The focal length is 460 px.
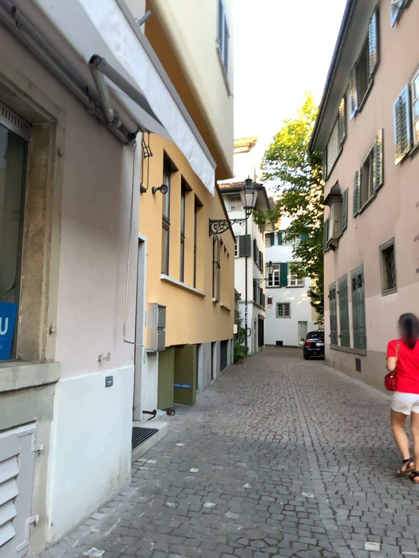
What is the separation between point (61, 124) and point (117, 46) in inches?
55.4

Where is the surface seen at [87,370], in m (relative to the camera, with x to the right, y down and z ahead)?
(-0.86, 0.69, 3.29)

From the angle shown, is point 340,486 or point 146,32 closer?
point 146,32

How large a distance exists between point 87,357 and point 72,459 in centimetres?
68

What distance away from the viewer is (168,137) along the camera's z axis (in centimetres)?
254

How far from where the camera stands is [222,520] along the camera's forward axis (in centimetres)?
332

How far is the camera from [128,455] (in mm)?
4121

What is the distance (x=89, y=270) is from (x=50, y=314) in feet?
1.88

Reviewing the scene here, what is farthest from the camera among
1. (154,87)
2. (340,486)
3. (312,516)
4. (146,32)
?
(340,486)

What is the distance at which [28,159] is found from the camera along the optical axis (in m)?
3.01

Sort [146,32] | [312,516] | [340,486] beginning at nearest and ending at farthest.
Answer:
[146,32] < [312,516] < [340,486]

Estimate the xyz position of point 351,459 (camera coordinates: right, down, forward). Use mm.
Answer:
(1517, 1990, 4918)

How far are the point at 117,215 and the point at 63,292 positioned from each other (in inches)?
43.5

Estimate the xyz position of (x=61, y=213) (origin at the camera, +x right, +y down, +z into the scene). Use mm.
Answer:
(-943, -380, 2959)

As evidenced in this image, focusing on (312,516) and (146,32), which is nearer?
(146,32)

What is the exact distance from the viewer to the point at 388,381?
4254 millimetres

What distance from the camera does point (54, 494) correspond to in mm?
2818

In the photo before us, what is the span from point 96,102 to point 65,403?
6.84 ft

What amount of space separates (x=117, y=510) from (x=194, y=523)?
562mm

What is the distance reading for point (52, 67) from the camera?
9.36 feet

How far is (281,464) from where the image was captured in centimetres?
473

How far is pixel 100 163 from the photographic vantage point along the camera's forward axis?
3.60m
